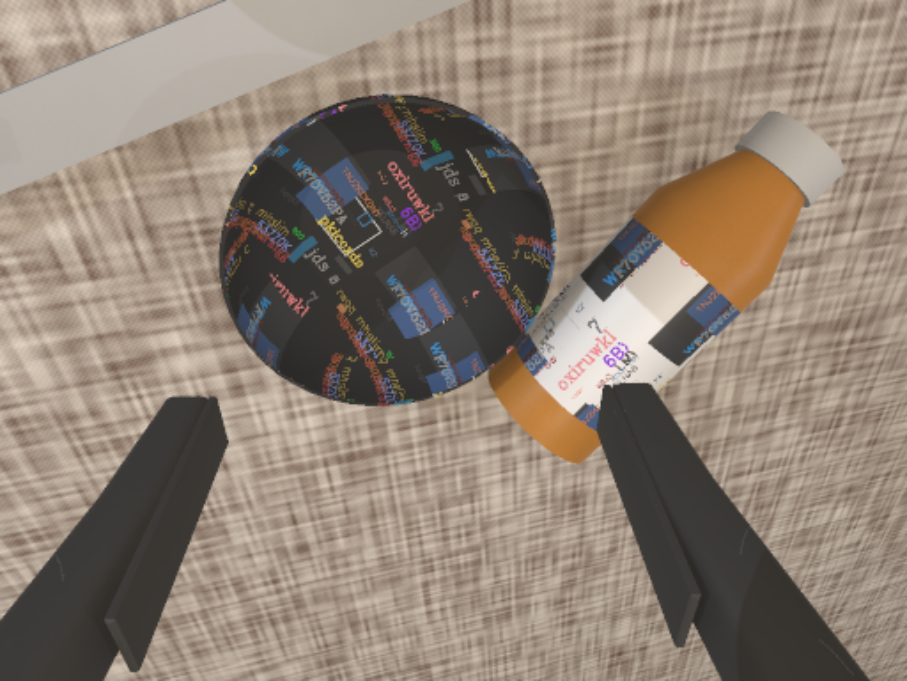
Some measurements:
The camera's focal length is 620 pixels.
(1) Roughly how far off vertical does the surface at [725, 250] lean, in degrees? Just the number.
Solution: 62
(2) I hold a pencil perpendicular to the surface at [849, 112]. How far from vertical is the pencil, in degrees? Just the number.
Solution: 0
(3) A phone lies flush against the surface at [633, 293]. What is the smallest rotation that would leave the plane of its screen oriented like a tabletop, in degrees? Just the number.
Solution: 54
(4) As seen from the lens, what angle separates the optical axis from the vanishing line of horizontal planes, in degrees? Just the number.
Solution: 54
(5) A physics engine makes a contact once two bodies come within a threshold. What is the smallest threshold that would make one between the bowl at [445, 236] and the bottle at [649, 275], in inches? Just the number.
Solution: 0.5
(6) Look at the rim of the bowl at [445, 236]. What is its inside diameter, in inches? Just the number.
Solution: 3.7
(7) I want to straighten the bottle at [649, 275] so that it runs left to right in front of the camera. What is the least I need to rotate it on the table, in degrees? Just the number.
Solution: 49
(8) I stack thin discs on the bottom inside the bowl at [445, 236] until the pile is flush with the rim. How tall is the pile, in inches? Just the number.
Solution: 1.2
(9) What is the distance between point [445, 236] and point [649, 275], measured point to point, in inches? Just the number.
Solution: 2.6
